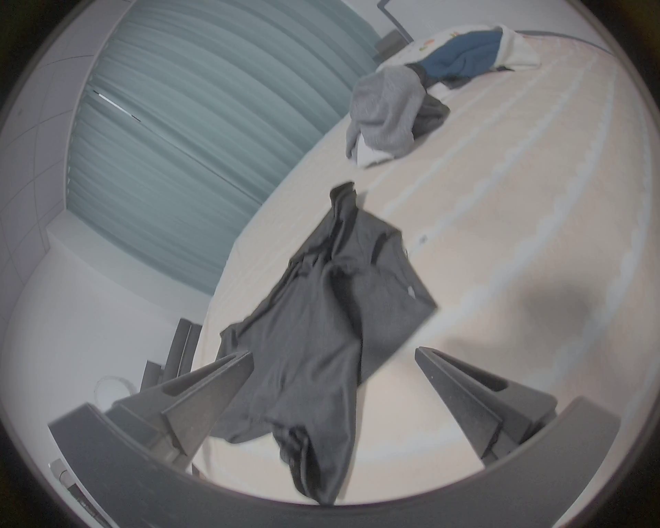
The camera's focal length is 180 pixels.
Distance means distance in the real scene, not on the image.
line length the spot at pixel (363, 192) to the spot at pixel (308, 277): 16.7 cm.
farthest of the spot at pixel (474, 238) and the spot at pixel (287, 306): The spot at pixel (287, 306).
the spot at pixel (366, 208) range from camera: 25.4 cm.
